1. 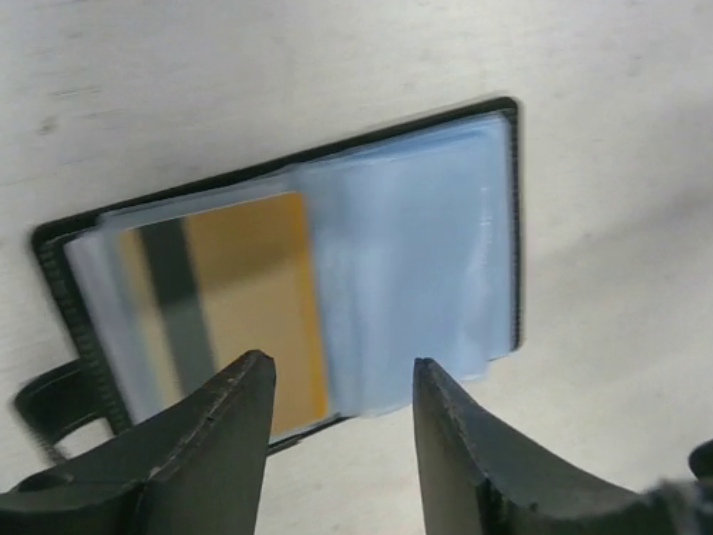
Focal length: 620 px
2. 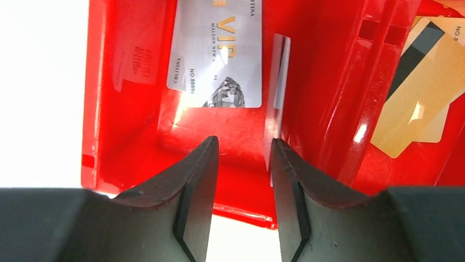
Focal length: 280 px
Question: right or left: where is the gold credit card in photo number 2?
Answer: right

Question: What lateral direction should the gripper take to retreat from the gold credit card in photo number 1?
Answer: right

